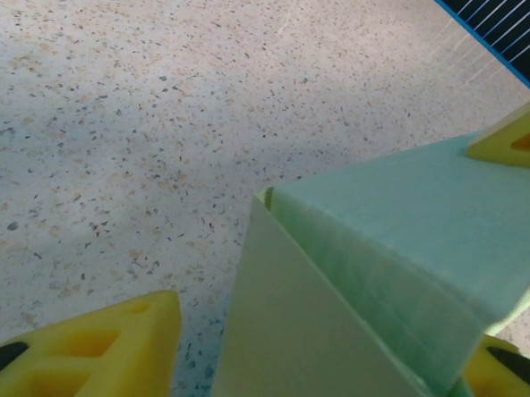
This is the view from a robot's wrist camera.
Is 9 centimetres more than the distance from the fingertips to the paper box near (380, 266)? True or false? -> true
